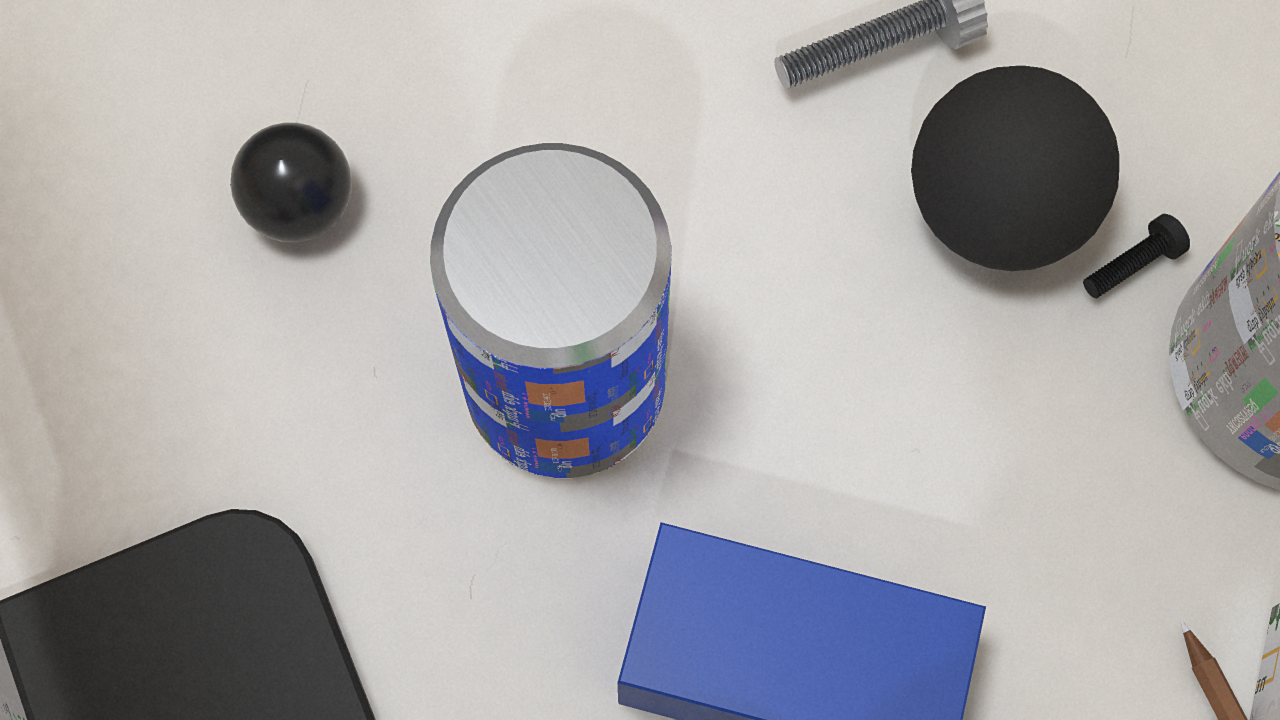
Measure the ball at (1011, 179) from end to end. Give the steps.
True size ≈ 6.5 cm
Opposite edges: (983, 265), (1048, 70)
Size in pixels = √((1048 − 983)² + (265 − 70)²) = 206 px
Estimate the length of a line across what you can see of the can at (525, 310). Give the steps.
True size ≈ 6.2 cm
Opposite edges: (441, 310), (668, 310)
Size in pixels = 668 − 441 = 227 px
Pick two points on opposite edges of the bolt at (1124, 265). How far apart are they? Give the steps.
True size ≈ 3.9 cm
Opposite edges: (1087, 290), (1183, 227)
Size in pixels = √((1183 − 1087)² + (290 − 227)²) = 115 px
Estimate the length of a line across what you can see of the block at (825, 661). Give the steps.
True size ≈ 10.0 cm
Opposite edges: (636, 612), (966, 698)
Size in pixels = √((966 − 636)² + (698 − 612)²) = 341 px
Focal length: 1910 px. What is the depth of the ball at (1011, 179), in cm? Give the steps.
Distance from the camera = focal length × true size ÷ size in pixels = 1910 × 6.5 ÷ 206 = 60.3 cm
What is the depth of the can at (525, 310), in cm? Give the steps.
Distance from the camera = focal length × true size ÷ size in pixels = 1910 × 6.2 ÷ 227 = 52.2 cm
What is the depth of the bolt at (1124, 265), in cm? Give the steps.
Distance from the camera = focal length × true size ÷ size in pixels = 1910 × 3.9 ÷ 115 = 64.8 cm
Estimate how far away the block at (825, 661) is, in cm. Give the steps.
Distance from the camera = focal length × true size ÷ size in pixels = 1910 × 10.0 ÷ 341 = 56.0 cm
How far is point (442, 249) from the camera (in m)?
0.52
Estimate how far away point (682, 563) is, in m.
0.57
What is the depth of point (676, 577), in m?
0.57
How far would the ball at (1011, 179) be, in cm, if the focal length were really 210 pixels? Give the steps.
Distance from the camera = focal length × true size ÷ size in pixels = 210 × 6.5 ÷ 206 = 6.6 cm
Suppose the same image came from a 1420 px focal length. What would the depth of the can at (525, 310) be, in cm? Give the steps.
Distance from the camera = focal length × true size ÷ size in pixels = 1420 × 6.2 ÷ 227 = 38.8 cm
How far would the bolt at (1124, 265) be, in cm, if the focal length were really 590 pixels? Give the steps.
Distance from the camera = focal length × true size ÷ size in pixels = 590 × 3.9 ÷ 115 = 20.0 cm
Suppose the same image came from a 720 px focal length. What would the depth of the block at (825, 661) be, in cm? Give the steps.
Distance from the camera = focal length × true size ÷ size in pixels = 720 × 10.0 ÷ 341 = 21.1 cm
